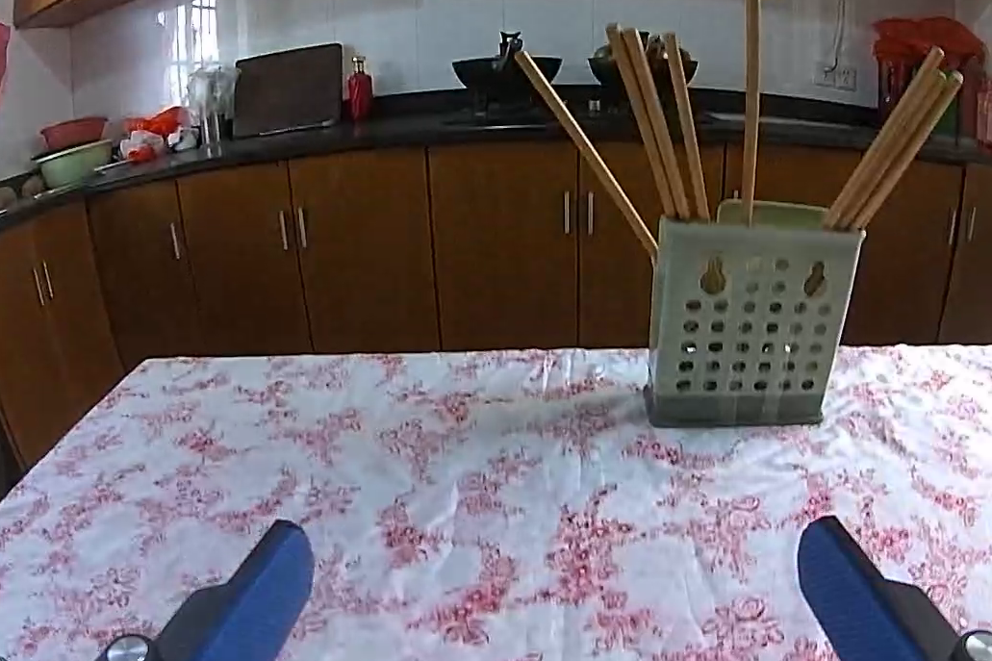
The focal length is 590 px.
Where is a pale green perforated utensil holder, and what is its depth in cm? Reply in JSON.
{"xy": [750, 306], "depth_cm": 35.8}
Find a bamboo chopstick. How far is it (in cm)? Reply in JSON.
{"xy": [617, 41], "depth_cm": 25.1}
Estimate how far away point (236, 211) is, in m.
1.406
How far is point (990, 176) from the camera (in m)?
1.397
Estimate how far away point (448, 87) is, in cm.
180.7
